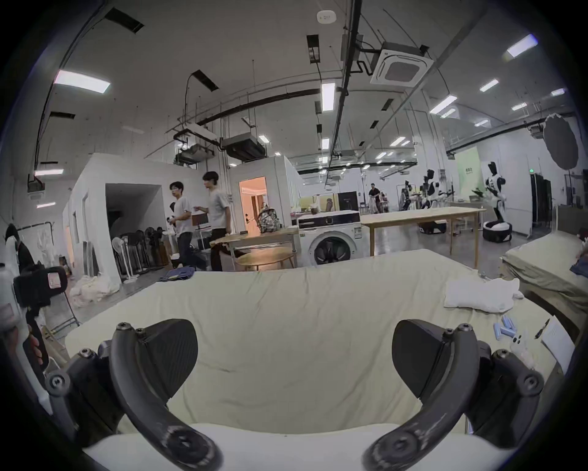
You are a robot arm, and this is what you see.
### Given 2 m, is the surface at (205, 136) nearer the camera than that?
Nope

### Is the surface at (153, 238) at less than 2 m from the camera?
Nope

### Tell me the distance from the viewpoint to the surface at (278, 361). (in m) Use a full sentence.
The surface at (278, 361) is at a depth of 0.39 m.

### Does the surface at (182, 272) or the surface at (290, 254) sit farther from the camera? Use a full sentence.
Of the surface at (182, 272) and the surface at (290, 254), the camera is farther from the surface at (290, 254).

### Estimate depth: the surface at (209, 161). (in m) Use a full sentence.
Seen from the camera, the surface at (209, 161) lies at a depth of 5.91 m.

